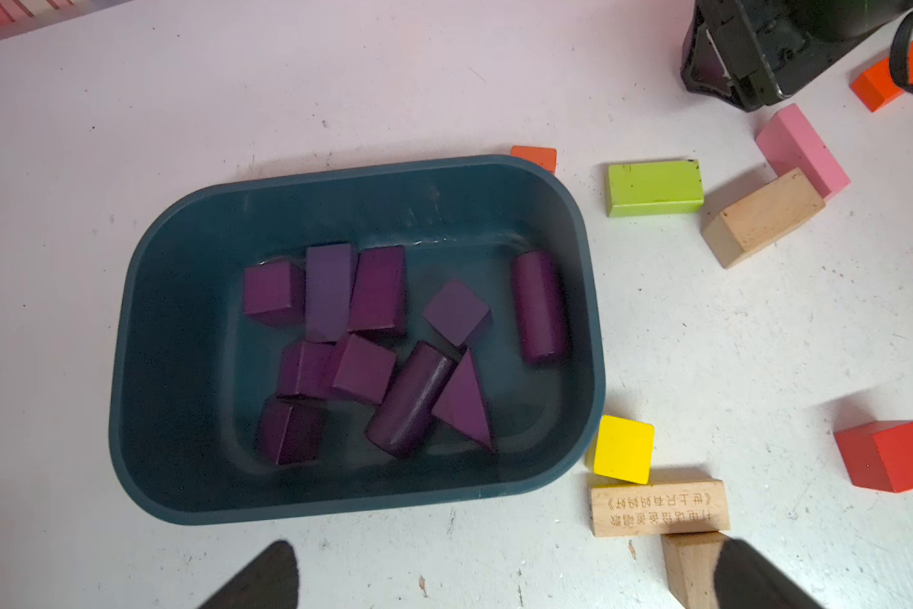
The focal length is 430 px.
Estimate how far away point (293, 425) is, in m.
0.234
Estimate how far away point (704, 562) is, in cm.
21.8
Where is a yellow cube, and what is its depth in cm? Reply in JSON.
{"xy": [620, 449], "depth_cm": 23.2}
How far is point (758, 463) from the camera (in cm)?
25.6
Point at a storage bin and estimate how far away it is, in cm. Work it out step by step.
Position in the image: (152, 358)
Edges: (114, 364), (598, 315)
Apparent size = sqrt((598 - 114)^2 + (364 - 315)^2) = 486 px
Real size ≈ 24.3 cm
Depth = focal length * real size / apparent size = 430 * 24.3 / 486 = 21.5 cm
